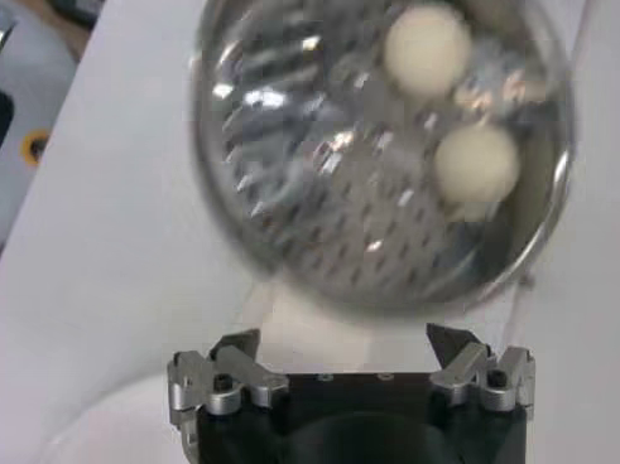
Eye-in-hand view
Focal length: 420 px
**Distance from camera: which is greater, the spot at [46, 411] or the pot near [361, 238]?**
spot at [46, 411]

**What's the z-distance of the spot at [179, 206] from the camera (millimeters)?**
456

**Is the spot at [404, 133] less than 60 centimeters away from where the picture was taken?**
yep

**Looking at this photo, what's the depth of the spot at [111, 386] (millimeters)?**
428

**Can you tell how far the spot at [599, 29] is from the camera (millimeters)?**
589

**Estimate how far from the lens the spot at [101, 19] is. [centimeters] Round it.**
45

